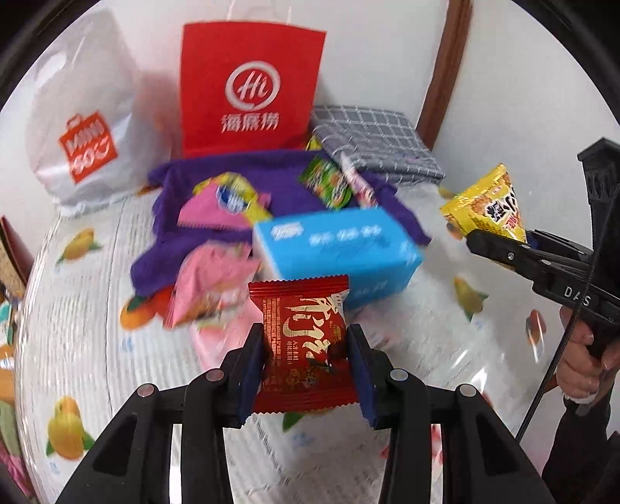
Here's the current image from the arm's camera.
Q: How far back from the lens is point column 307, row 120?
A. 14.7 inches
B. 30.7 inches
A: A
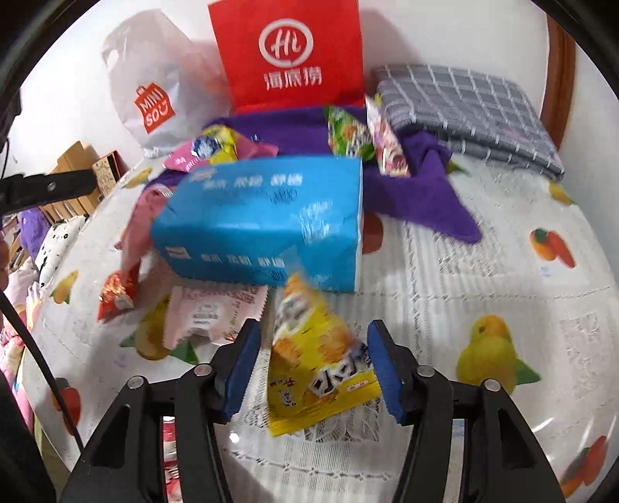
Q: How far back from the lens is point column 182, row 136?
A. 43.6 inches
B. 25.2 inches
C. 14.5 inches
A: C
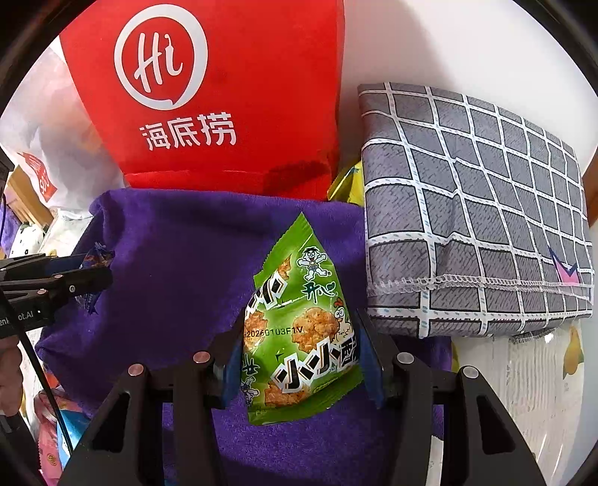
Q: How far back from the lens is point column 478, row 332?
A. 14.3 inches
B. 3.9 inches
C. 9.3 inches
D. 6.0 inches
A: B
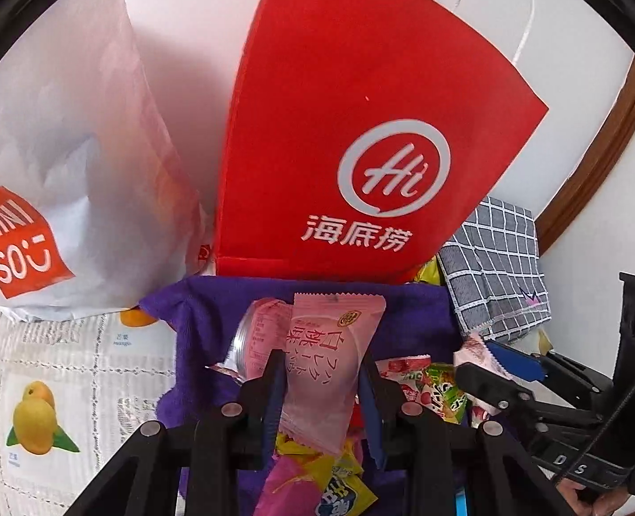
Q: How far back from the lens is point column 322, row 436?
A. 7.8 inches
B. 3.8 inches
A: B
